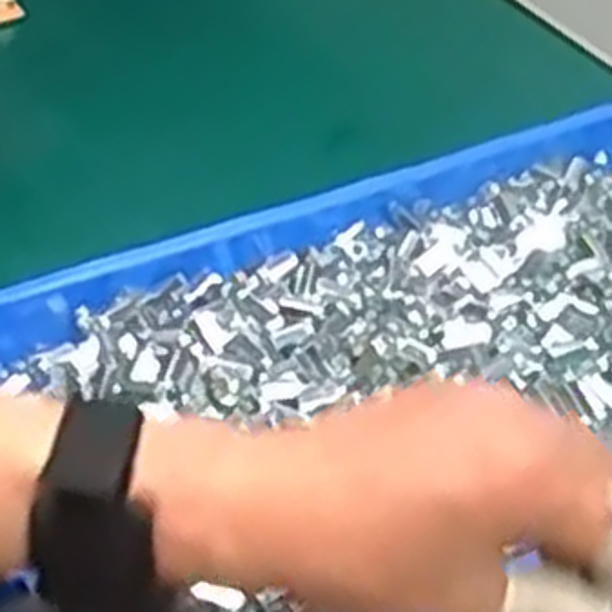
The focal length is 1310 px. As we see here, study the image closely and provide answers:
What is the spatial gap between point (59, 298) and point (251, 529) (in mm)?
312

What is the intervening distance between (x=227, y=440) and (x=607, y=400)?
22.5cm

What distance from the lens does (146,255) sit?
0.682 meters

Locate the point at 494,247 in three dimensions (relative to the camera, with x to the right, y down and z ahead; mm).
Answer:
(94, -29, 649)

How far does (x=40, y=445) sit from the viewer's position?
38.9 centimetres

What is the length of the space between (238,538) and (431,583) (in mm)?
61

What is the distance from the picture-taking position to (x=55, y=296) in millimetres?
665

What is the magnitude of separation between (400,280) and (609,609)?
0.252 metres

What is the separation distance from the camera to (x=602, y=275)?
62.3cm

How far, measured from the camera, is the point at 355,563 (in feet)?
1.271

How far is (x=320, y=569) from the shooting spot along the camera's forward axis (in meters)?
0.387

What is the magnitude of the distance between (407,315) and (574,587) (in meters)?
0.201

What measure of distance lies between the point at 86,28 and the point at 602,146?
427 mm

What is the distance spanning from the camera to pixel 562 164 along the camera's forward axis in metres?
0.742

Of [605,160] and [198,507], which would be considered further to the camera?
[605,160]

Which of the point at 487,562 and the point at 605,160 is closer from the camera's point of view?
the point at 487,562

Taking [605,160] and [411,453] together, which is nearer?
[411,453]

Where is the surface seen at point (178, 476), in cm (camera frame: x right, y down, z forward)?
(-3.7, 5.0, 38.3)

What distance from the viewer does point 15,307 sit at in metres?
0.659

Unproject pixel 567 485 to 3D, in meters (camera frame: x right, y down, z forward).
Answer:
(0.079, 0.054, 0.392)

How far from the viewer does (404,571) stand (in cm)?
39.0
